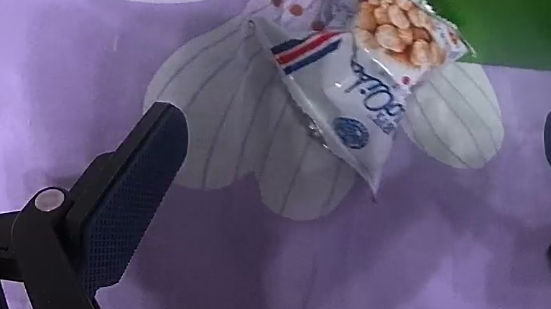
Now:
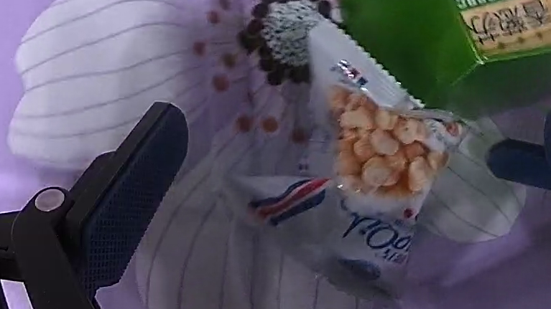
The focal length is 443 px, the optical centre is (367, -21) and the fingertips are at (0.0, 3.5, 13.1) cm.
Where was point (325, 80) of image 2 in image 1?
out of view
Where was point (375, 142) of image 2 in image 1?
[392, 14]
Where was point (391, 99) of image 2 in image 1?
out of view
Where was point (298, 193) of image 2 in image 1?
[317, 40]
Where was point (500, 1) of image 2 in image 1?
out of view
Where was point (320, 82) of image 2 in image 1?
out of view
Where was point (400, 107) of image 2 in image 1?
[415, 1]
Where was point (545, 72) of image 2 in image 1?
[542, 23]
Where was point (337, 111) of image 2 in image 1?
out of view
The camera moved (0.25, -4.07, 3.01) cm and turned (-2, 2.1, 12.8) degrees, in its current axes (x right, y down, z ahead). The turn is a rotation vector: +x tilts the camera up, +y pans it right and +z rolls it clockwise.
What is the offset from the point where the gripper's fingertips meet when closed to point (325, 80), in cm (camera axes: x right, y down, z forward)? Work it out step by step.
Same point in image 1: out of view, so can't triangulate
Estimated depth ≈ 13.3 cm
Right of the camera = (x - centre x) × depth / focal length = (325 - 367) × 13.3 / 443 = -1.3 cm
Down from the camera = (y - centre y) × depth / focal length = (80 - (-21)) × 13.3 / 443 = 3.0 cm
From the fingertips = (right, down, depth) - fingertips = (-1.3, 3.0, 13.3) - (0.0, 3.5, 13.1) = (-1.3, -0.5, 0.2) cm
If I closed now, would that point be between the fingertips? yes
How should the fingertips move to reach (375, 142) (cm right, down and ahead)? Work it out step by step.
Same point in image 1: (392, 14)
Lens distortion: small
With the camera's turn undone = (392, 14) rotated by (2, -2.1, -12.8) degrees = (381, -6)
Parallax in y = -6 - 142 = -148 px
Pixels from centre = -6 - (-21) = 15 px
Depth = (focal length × move down - pixels from centre × move ahead) / parallax = (443 × (-4.07) - 15 × 3.01) / (-148) = (-1803.01 - 45.15) / (-148) = -1848.16 / (-148) = 12.5 cm
Right of the camera ≈ 0.3 cm
Down from the camera ≈ 4.8 cm
From the fingertips = (right, down, depth) - fingertips = (0.3, 4.8, 12.5) - (0.0, 3.5, 13.1) = (0.3, 1.3, -0.6) cm
If I closed now, would that point be between the fingertips? maybe
